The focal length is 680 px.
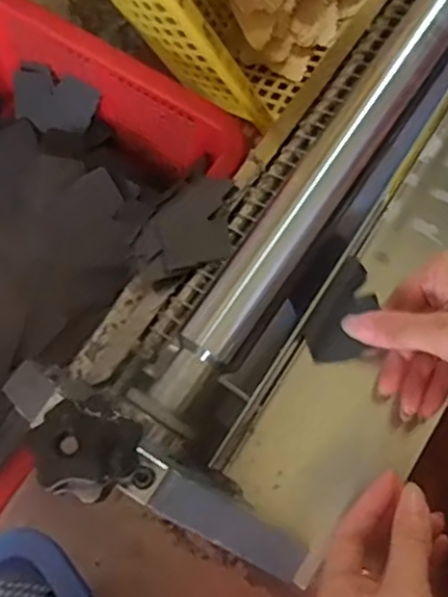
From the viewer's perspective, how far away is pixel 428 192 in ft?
1.477

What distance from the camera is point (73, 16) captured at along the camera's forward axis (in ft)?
2.604

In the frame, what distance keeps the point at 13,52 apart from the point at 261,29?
0.236 m

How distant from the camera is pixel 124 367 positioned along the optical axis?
484 millimetres

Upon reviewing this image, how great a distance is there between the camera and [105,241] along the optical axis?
60.2 centimetres

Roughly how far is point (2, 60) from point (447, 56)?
1.393 feet

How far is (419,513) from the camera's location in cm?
34.2

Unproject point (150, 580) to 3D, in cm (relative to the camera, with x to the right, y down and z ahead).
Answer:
(-6.1, 24.6, 61.5)

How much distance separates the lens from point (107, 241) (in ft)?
1.978

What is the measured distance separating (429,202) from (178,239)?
0.188 m

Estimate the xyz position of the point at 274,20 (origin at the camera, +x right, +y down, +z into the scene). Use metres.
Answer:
(0.052, -0.282, 0.676)

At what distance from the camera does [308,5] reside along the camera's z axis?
678mm

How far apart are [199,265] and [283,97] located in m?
0.268

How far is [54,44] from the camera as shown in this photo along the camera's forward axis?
613 millimetres

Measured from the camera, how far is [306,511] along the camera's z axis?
0.406 meters

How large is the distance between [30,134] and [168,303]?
273mm

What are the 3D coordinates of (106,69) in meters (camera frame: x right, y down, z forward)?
(-0.097, -0.196, 0.593)
